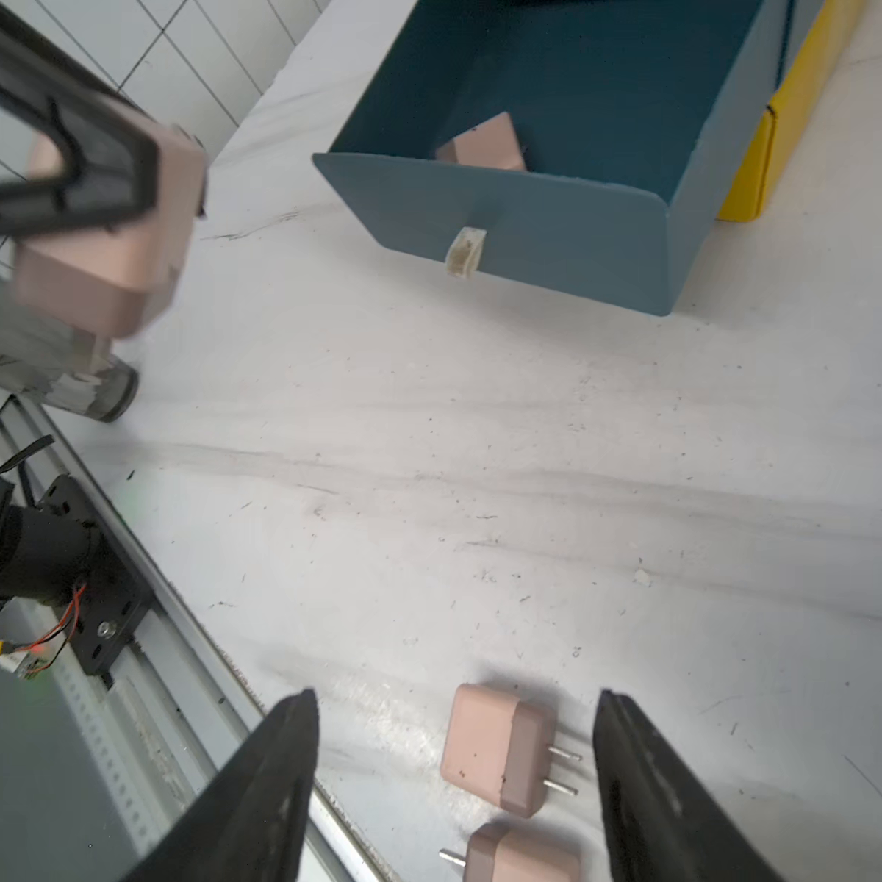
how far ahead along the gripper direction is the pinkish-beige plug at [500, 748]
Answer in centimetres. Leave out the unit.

7.9

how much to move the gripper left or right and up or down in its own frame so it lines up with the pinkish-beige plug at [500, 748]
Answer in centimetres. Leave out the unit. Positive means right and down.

[1.9, 12.7]

